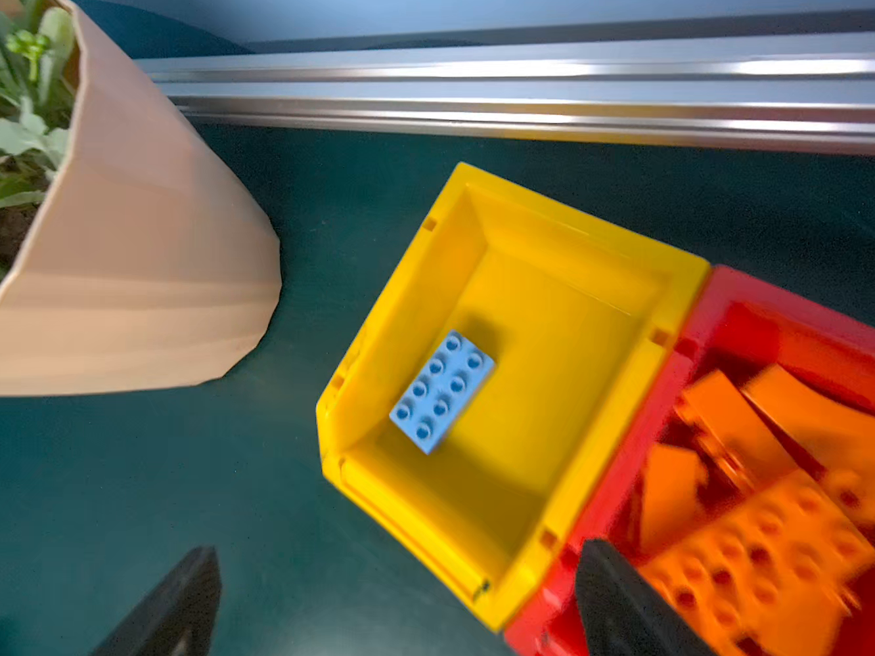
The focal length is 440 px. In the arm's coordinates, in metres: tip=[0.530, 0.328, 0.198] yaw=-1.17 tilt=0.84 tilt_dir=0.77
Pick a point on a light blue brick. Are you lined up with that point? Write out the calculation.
Light blue brick: at (454, 373)
Where the gripper would land if it went straight down: (489, 505)
Gap right in the picture ~ -0.011 m
Gap up in the picture ~ 0.067 m
Picture right, in the arm's axes = (cos(yaw), sin(yaw)) = (cos(-1.17), sin(-1.17)) = (0.390, -0.921)
Picture up, in the arm's axes = (-sin(yaw), cos(yaw)) = (0.921, 0.390)
Move = gap right * picture right + gap up * picture up = -0.011 * (0.390, -0.921) + 0.067 * (0.921, 0.390) = (0.057, 0.036) m
Target = tip + move = (0.530, 0.328) + (0.057, 0.036) = (0.587, 0.364) m
Distance to move = sqrt(0.057**2 + 0.036**2) = 0.067 m
Lined up (within 0.02 m)? 0.067 >= 0.02, so no
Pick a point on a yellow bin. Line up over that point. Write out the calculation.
Yellow bin: at (569, 296)
Where the gripper would land if it went straight down: (489, 505)
Gap right in the picture ~ 0.055 m
Gap up in the picture ~ 0.108 m
Picture right, in the arm's axes = (cos(yaw), sin(yaw)) = (cos(-1.17), sin(-1.17)) = (0.390, -0.921)
Picture up, in the arm's axes = (-sin(yaw), cos(yaw)) = (0.921, 0.390)
Move = gap right * picture right + gap up * picture up = 0.055 * (0.390, -0.921) + 0.108 * (0.921, 0.390) = (0.121, -0.009) m
Target = tip + move = (0.530, 0.328) + (0.121, -0.009) = (0.651, 0.319) m
Distance to move = sqrt(0.121**2 + (-0.009)**2) = 0.121 m
Lined up before moving (within 0.02 m)? 0.121 >= 0.02, so no
